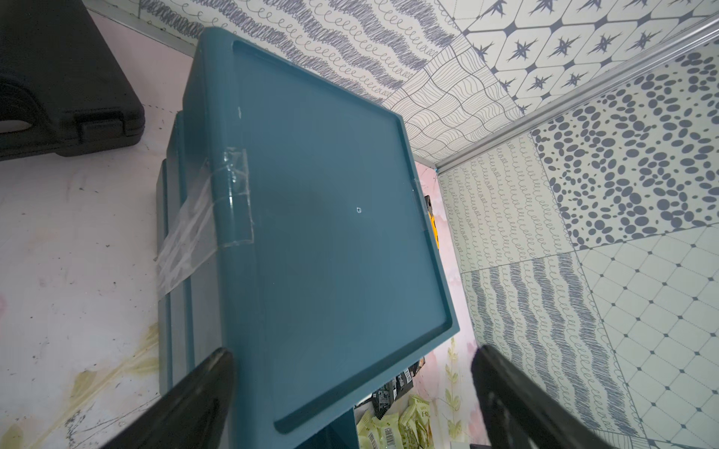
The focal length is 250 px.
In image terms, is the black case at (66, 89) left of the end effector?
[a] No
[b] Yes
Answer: b
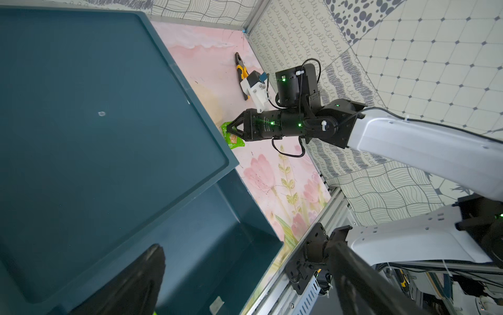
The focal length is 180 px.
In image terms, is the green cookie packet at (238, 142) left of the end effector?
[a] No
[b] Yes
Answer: b
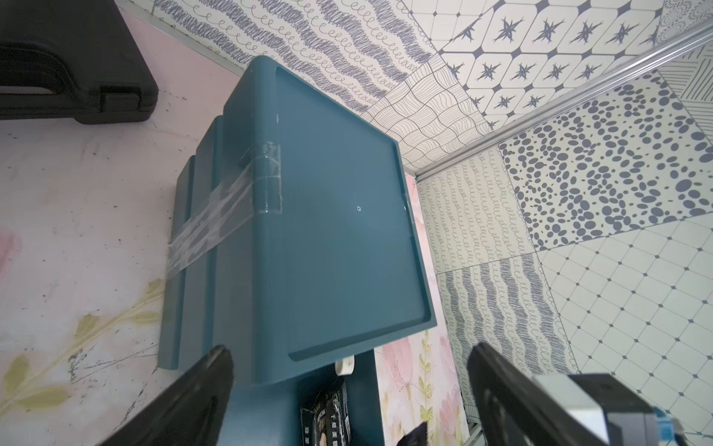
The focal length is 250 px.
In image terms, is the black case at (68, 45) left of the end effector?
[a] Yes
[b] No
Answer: a
